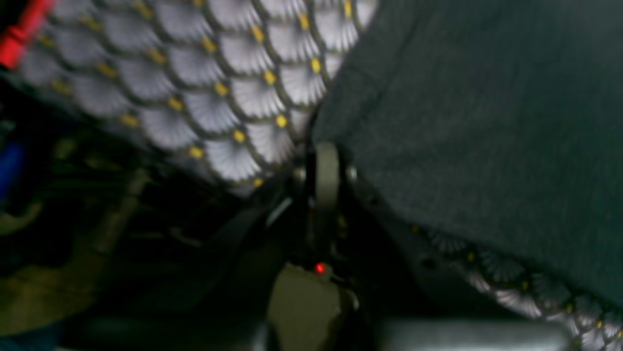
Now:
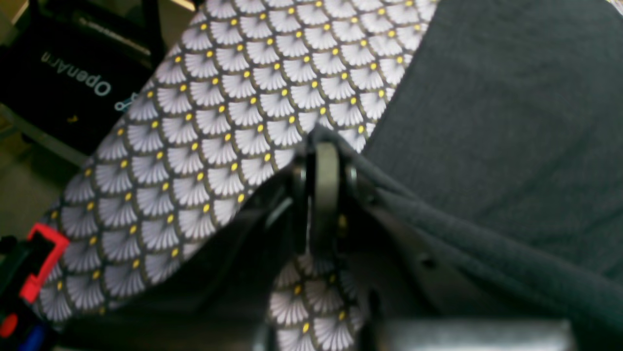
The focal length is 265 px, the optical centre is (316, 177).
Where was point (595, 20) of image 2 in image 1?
out of view
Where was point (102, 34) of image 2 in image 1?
out of view
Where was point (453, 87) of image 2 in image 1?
out of view
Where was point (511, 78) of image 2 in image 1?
out of view
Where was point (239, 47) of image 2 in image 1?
out of view
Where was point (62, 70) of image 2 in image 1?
out of view
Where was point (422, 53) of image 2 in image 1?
out of view
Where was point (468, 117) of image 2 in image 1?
out of view
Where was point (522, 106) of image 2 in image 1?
out of view
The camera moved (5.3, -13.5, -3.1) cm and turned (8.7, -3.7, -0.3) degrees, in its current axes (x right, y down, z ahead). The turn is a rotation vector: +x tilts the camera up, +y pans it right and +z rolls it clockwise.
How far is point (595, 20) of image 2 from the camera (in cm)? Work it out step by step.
In image 1: out of view, so can't triangulate
Depth ~ 26.4 cm
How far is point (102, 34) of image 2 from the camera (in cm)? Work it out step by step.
In image 1: out of view, so can't triangulate
Depth ~ 75.2 cm
